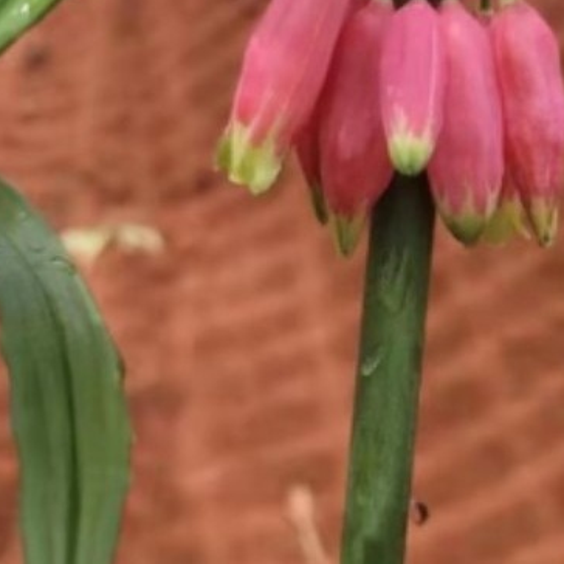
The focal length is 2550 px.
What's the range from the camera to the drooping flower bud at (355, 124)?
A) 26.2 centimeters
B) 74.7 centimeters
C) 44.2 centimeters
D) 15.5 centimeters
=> A) 26.2 centimeters
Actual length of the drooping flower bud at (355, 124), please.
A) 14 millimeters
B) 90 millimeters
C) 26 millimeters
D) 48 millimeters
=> C) 26 millimeters
